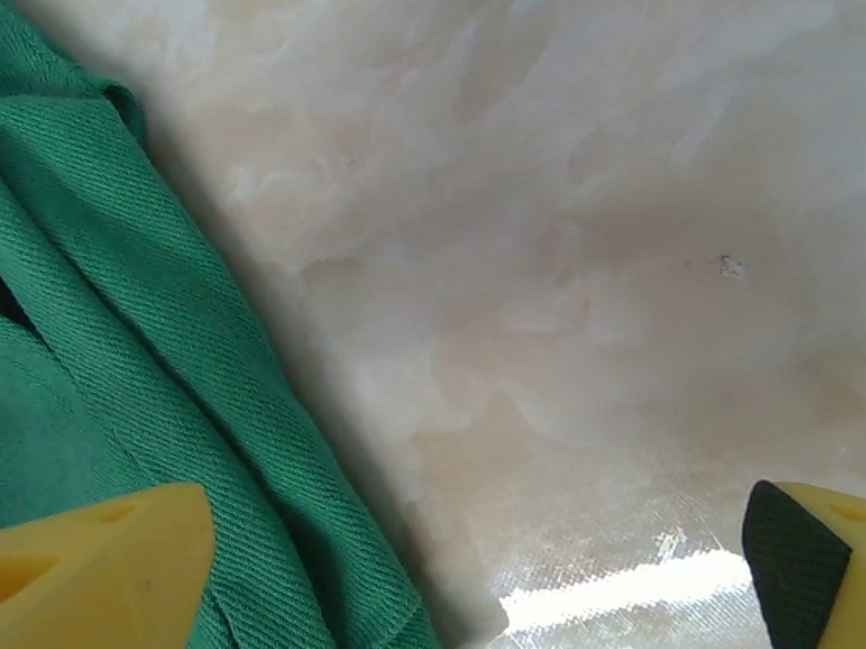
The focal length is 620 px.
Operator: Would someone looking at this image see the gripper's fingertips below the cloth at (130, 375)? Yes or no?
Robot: Yes.
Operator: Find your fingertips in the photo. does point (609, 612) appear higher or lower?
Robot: In the photo, point (609, 612) appears lower than the fingertips.
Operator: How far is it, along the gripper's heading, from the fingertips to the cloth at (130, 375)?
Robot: 5.4 cm ahead.
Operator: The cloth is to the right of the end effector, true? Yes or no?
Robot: No.
